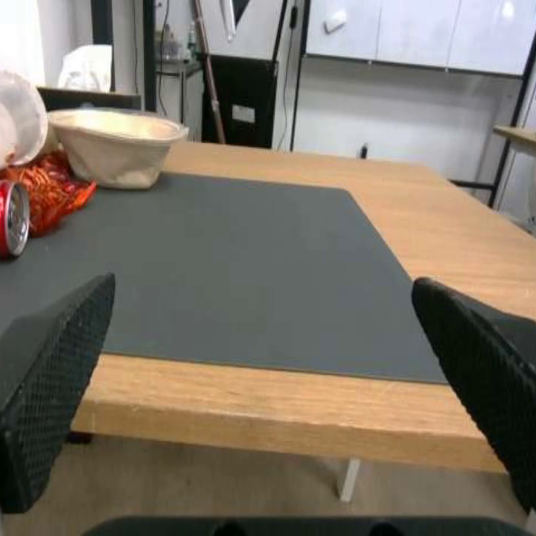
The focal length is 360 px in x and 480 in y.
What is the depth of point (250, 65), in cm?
266.8
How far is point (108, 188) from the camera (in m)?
0.53
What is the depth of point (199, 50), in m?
2.58
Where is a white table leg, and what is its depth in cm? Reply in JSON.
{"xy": [345, 485], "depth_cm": 103.8}
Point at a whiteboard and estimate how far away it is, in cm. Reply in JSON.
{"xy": [494, 34], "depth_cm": 231.0}
